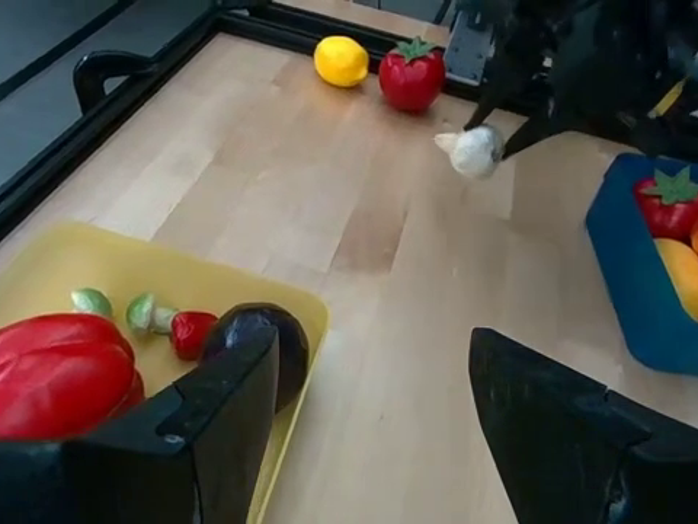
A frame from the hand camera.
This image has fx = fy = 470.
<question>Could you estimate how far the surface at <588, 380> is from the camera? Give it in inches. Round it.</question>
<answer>The camera is 3 in from the surface at <588, 380>.</answer>
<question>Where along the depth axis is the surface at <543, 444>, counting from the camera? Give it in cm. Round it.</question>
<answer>That's 8 cm.</answer>
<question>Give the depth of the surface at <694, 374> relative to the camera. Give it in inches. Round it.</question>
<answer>That's 14 in.</answer>
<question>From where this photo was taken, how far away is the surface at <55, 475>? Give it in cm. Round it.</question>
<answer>3 cm.</answer>
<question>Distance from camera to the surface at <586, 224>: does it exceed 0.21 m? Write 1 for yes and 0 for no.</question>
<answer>1</answer>
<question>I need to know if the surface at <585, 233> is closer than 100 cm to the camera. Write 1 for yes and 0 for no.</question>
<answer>1</answer>
